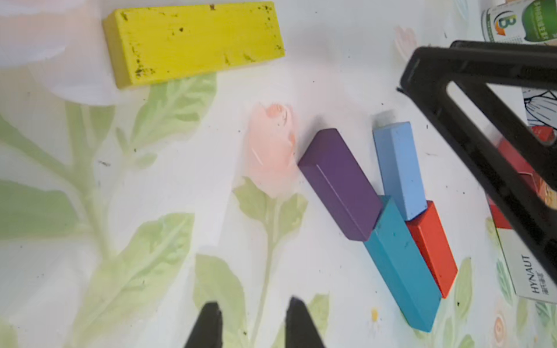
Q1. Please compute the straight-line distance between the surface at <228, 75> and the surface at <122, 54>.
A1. About 6 cm, straight-line.

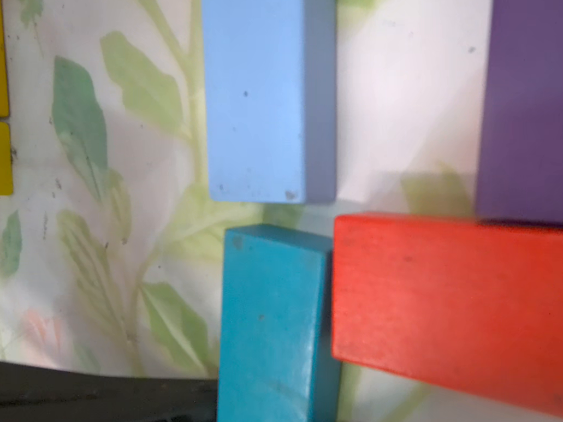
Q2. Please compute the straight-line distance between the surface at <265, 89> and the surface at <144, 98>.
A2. About 6 cm, straight-line.

